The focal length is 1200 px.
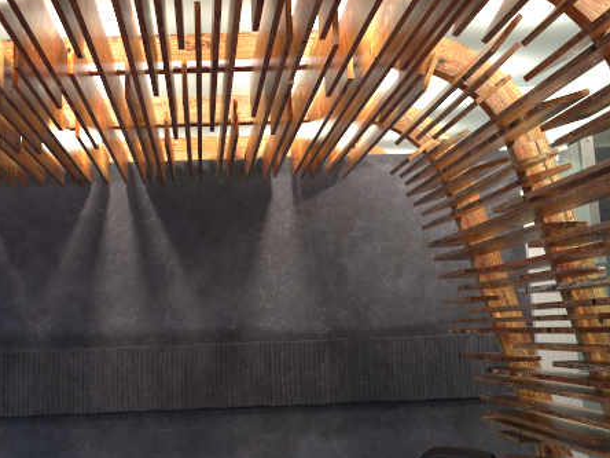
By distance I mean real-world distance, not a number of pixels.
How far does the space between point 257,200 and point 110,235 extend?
1132 mm

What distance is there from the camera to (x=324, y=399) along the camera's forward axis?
9.11 m

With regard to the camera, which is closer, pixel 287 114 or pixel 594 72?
pixel 287 114

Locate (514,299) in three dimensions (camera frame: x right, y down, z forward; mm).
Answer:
(1272, 408, 7630)

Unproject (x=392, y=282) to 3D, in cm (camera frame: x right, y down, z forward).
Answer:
(64, 38, 924)

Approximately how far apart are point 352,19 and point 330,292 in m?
4.63

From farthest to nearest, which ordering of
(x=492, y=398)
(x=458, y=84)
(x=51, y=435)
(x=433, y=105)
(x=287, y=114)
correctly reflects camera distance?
(x=51, y=435)
(x=492, y=398)
(x=287, y=114)
(x=433, y=105)
(x=458, y=84)

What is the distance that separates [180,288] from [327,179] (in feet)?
4.49

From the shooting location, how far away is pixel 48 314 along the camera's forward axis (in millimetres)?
9012

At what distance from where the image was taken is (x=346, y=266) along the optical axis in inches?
363

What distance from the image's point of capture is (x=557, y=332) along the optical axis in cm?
566

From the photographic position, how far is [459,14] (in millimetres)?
4395

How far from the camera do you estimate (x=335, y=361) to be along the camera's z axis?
914 centimetres

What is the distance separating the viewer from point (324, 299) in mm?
9188

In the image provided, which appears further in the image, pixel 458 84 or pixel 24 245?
pixel 24 245

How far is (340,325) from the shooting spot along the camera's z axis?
918cm

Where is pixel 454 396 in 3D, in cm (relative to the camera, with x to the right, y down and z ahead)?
(107, 118, 919)

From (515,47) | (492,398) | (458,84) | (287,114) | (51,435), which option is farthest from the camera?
(51,435)

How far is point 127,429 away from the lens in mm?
9002

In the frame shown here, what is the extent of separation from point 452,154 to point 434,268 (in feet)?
9.03

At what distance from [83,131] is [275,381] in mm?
2912

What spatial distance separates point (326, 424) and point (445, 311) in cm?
120

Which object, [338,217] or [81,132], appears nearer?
[81,132]
